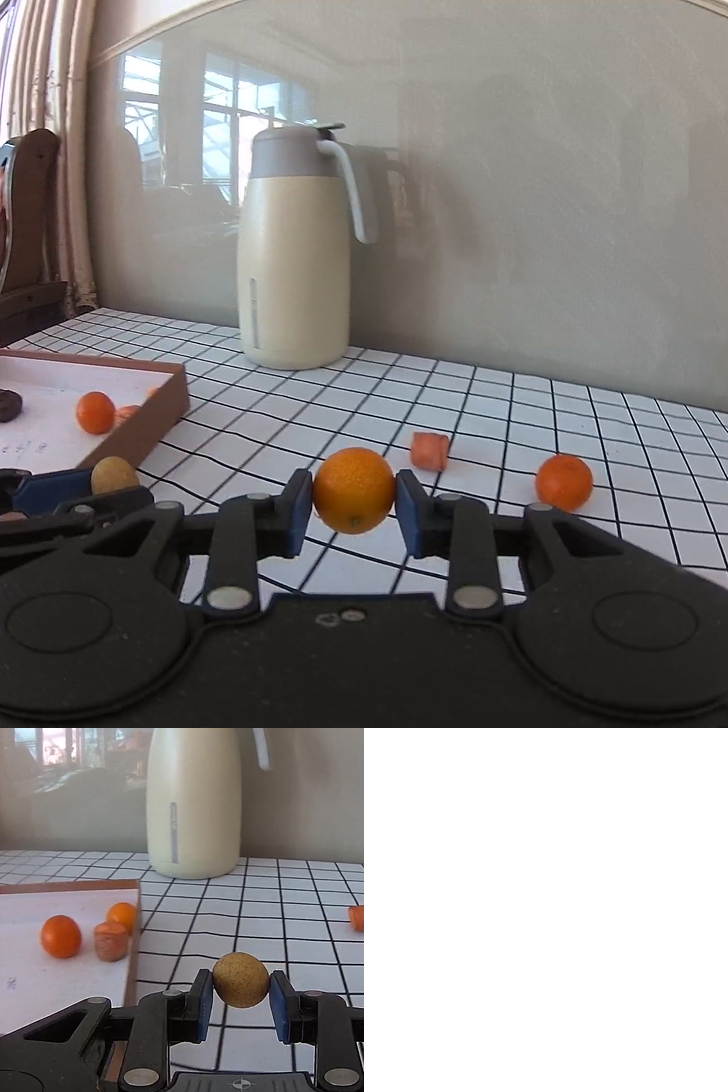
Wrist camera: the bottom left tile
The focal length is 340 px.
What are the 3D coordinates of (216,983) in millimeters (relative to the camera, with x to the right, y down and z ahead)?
(15, 32, 148)

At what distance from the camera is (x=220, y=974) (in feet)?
0.483

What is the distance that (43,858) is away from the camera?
0.586m

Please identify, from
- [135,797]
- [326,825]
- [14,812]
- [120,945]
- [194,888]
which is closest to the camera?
[120,945]

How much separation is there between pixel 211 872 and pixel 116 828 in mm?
245

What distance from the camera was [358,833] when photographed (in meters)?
0.514

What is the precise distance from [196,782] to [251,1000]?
0.332m

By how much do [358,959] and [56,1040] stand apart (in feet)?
0.913

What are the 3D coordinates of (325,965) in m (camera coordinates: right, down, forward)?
(0.124, 0.050, 0.280)

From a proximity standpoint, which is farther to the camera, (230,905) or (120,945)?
(230,905)

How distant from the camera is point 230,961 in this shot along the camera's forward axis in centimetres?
14.9

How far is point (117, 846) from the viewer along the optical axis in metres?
0.628

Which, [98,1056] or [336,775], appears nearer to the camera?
[98,1056]

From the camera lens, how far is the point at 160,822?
44.2 centimetres

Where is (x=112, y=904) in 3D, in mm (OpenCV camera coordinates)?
(-74, -5, 357)

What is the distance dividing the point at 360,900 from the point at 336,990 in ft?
0.609

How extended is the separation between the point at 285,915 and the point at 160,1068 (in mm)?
323

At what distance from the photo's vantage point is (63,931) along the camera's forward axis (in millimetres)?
296

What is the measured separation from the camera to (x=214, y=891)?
1.406ft

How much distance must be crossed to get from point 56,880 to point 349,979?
411 mm

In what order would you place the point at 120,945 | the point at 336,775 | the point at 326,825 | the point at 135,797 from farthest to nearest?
the point at 135,797 > the point at 326,825 > the point at 336,775 > the point at 120,945

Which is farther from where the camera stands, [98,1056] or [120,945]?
[120,945]

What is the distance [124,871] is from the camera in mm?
503
